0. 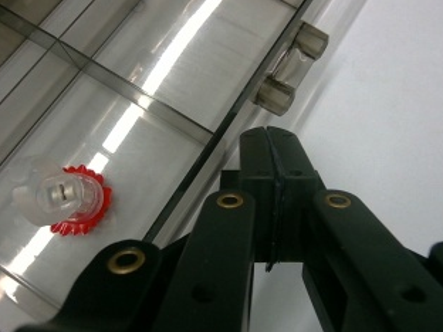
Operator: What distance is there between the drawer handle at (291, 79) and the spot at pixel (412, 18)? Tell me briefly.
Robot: approx 7.2 centimeters
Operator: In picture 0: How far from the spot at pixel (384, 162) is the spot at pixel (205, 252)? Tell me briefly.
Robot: Around 8.4 centimeters, point to point.
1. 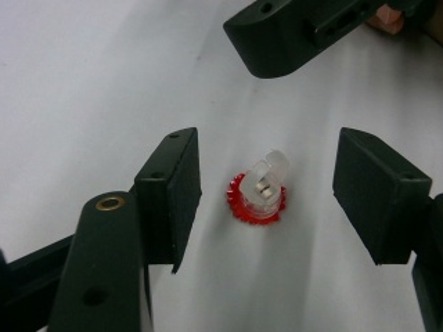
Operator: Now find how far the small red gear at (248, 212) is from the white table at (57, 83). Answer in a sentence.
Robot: It's about 11.3 centimeters.
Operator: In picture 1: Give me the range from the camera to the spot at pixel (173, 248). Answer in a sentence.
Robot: It's about 6.6 centimeters away.
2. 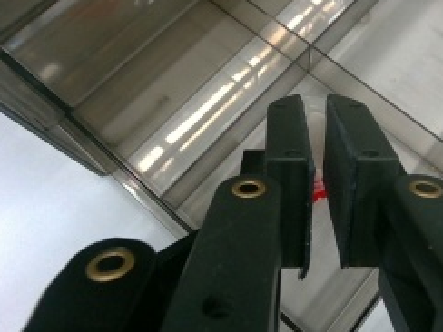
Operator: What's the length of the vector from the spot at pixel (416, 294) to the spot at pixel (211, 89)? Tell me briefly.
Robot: Roughly 11.3 centimeters.
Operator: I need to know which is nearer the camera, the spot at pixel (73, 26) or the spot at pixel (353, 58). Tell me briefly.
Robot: The spot at pixel (73, 26), it seems.
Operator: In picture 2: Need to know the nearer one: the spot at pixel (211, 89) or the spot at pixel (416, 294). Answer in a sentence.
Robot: The spot at pixel (416, 294) is closest.
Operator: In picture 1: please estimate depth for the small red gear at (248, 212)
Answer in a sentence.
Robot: I'd say 11.9 centimeters.
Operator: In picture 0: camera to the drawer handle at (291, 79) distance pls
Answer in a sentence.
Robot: The drawer handle at (291, 79) sits about 10.5 centimeters away.
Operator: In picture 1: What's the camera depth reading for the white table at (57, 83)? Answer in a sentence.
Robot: Its depth is about 15.2 centimeters.
